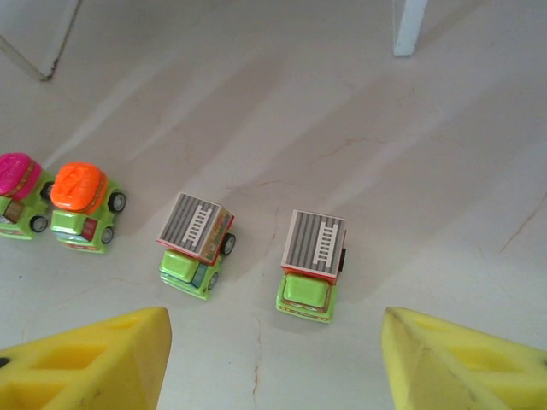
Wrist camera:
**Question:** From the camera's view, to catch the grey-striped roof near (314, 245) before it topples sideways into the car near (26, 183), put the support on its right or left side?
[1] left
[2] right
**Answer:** 1

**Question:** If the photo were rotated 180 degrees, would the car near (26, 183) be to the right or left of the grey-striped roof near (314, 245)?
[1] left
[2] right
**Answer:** 2

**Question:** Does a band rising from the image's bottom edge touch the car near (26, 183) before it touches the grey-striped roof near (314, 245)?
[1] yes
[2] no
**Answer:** 2

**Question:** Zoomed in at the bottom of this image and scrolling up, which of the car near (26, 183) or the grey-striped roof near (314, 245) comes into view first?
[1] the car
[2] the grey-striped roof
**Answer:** 2

